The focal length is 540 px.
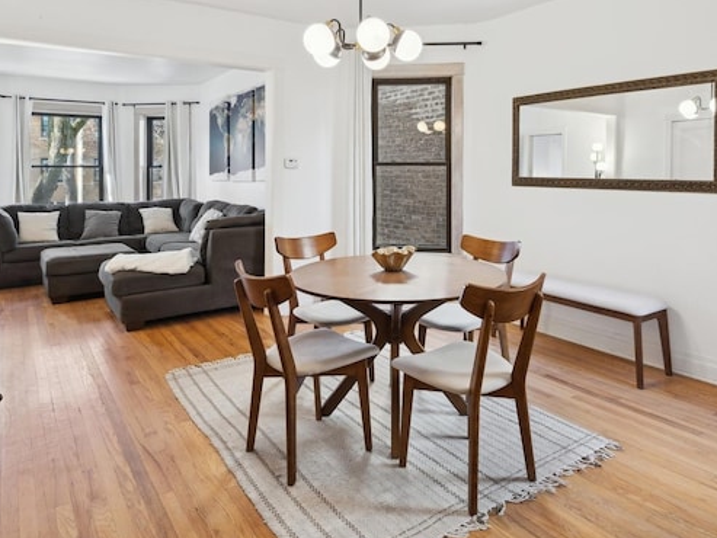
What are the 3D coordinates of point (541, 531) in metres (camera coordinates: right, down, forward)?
(0.65, 0.93, 1.90)

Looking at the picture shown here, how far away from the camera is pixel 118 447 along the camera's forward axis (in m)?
2.64

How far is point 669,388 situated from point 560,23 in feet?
8.90

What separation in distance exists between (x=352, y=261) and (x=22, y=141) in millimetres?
6658

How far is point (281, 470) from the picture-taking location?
7.77ft

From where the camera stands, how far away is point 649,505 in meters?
2.03

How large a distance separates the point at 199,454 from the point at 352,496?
801mm

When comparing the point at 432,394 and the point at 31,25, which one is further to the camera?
the point at 31,25

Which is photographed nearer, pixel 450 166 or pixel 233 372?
pixel 233 372

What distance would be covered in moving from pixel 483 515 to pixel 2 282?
622cm

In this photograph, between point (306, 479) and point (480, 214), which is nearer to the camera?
point (306, 479)

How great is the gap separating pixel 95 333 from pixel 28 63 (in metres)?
4.13

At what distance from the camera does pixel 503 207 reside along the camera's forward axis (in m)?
4.56

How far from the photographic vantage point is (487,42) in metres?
4.56

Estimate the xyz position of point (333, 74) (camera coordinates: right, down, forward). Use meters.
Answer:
(-0.22, -1.82, 5.06)

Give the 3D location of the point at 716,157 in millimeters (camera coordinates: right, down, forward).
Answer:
(2122, -660, 3061)

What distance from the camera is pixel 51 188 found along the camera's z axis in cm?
819

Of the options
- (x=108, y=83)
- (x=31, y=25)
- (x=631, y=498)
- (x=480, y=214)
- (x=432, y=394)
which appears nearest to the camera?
(x=631, y=498)

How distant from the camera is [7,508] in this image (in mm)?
2171

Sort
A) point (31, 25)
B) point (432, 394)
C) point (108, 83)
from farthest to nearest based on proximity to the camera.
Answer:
point (108, 83)
point (31, 25)
point (432, 394)

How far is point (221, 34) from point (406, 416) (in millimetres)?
3652

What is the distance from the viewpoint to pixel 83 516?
2.10 m

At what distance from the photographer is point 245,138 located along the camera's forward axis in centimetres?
674
